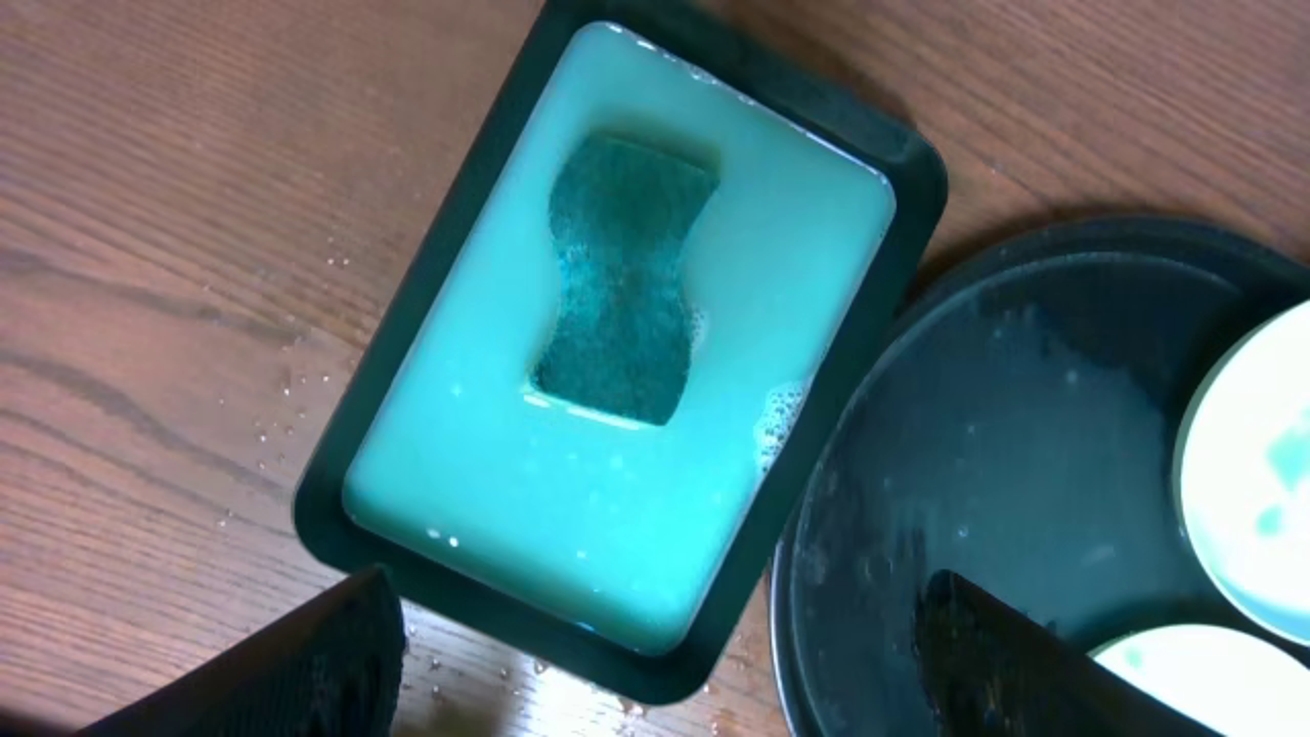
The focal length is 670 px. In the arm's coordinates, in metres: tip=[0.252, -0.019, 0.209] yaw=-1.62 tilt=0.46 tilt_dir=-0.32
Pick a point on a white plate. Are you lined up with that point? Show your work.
White plate: at (1243, 437)
Going straight down, the gripper lands at: (596, 434)
Gap right in the picture ≈ 0.328 m
Gap up in the picture ≈ -0.003 m
Picture right, in the arm's axes = (cos(yaw), sin(yaw)) = (cos(-1.62), sin(-1.62)) = (-0.049, -0.999)
Picture up, in the arm's axes = (-sin(yaw), cos(yaw)) = (0.999, -0.049)
Move = gap right × picture right + gap up × picture up = 0.328 × (-0.049, -0.999) + (-0.003) × (0.999, -0.049) = (-0.019, -0.328) m
Target = tip + move = (0.252, -0.019) + (-0.019, -0.328) = (0.233, -0.347) m
Length of the move = √((-0.019)² + (-0.328)²) = 0.329 m
Lined up (within 0.02 m)? 0.329 ≥ 0.02, so no
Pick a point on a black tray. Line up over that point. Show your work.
Black tray: at (989, 478)
Going straight down, the gripper lands at: (596, 434)
Gap right in the picture ≈ 0.195 m
Gap up in the picture ≈ -0.023 m
Picture right, in the arm's axes = (cos(yaw), sin(yaw)) = (cos(-1.62), sin(-1.62)) = (-0.049, -0.999)
Picture up, in the arm's axes = (-sin(yaw), cos(yaw)) = (0.999, -0.049)
Move = gap right × picture right + gap up × picture up = 0.195 × (-0.049, -0.999) + (-0.023) × (0.999, -0.049) = (-0.033, -0.194) m
Target = tip + move = (0.252, -0.019) + (-0.033, -0.194) = (0.219, -0.213) m
Length of the move = √((-0.033)² + (-0.194)²) = 0.197 m
Lined up to begin with (within 0.02 m)? 0.197 ≥ 0.02, so no
